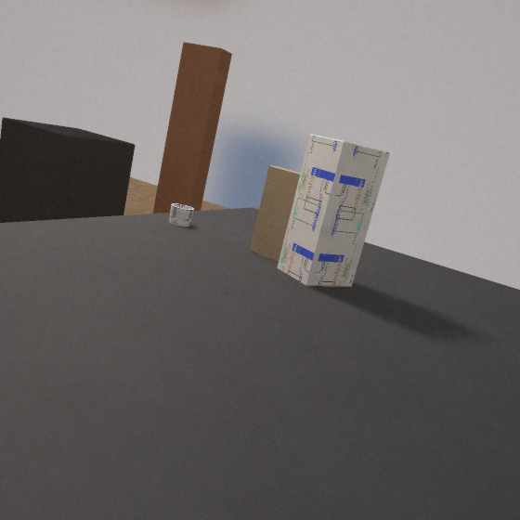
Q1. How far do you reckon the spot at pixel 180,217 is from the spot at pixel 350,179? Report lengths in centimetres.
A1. 25.1

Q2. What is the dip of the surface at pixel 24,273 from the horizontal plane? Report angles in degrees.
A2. 0

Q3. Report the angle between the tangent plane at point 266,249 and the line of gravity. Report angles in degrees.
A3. 0

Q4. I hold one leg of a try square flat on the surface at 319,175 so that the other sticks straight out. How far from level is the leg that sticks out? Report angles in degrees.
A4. 0

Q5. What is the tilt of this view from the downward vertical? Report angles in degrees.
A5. 76

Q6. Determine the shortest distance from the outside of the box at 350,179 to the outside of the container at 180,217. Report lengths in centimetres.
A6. 16.6

